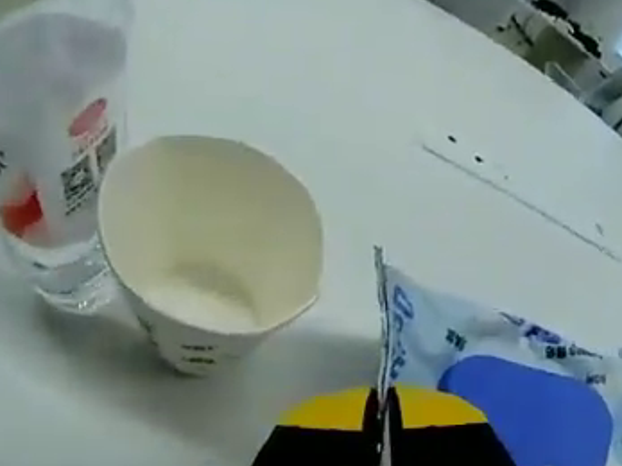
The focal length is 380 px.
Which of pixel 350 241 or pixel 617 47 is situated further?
pixel 617 47

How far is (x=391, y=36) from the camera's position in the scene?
0.47 meters

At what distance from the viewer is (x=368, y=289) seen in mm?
211

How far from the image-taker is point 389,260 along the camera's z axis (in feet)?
0.75

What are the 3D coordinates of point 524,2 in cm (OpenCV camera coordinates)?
(161.4, -186.2, 225.2)

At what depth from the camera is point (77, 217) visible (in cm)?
10.0

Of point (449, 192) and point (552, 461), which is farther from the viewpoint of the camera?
point (449, 192)

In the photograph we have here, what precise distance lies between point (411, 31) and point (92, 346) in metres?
0.57

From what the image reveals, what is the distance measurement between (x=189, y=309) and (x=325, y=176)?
0.13 m

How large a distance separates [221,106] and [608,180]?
1.957 ft

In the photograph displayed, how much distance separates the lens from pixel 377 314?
0.667ft

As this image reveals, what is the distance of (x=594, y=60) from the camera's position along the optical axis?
2.17 m

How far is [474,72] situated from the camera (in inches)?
19.86

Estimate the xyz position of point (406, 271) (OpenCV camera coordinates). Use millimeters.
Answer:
(58, 24, 228)

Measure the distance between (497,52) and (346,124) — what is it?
571 millimetres

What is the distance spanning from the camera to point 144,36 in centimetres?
28.4

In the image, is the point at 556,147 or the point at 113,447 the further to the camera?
the point at 556,147

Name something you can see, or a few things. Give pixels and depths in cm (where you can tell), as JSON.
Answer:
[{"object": "paper cup", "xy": [208, 241], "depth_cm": 15.3}, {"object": "water bottle", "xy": [42, 153]}, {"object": "white table", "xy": [391, 81], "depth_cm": 37.6}]
